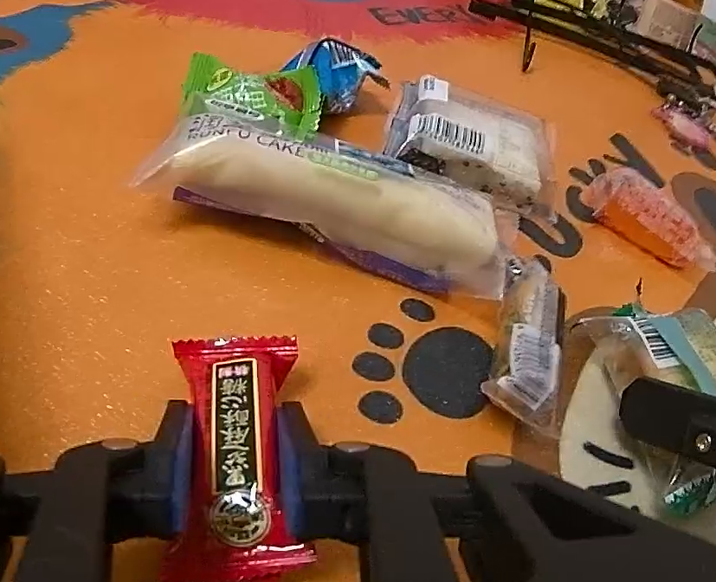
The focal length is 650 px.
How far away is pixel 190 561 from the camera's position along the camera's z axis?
0.398ft

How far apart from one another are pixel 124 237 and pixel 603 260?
195 millimetres

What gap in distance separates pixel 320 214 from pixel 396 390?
63mm

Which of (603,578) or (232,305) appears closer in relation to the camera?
(603,578)

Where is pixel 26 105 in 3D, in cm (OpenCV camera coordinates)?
(-15.2, -8.7, 26.2)

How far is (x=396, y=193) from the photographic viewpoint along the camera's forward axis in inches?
8.35

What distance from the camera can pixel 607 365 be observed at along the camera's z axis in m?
0.21

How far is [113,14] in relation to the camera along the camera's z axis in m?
0.34

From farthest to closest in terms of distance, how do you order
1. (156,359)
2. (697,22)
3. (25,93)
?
(697,22), (25,93), (156,359)

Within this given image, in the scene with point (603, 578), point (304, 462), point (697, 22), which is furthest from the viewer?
point (697, 22)

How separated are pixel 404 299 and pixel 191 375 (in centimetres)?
9.1

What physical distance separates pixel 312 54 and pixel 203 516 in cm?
21.8

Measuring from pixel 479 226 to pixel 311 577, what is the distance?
0.406 feet

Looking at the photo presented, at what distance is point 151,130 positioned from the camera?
0.26 meters

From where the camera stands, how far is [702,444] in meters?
0.15

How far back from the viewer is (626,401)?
7.23 inches

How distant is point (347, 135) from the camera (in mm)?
290

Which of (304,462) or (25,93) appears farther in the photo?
(25,93)

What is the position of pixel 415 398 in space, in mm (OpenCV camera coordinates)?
(18, 33, 196)

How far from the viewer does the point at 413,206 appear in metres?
0.21

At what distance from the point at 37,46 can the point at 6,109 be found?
0.228 ft

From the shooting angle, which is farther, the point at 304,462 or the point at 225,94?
the point at 225,94

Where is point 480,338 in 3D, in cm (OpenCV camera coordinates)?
(4.2, 1.6, 21.8)
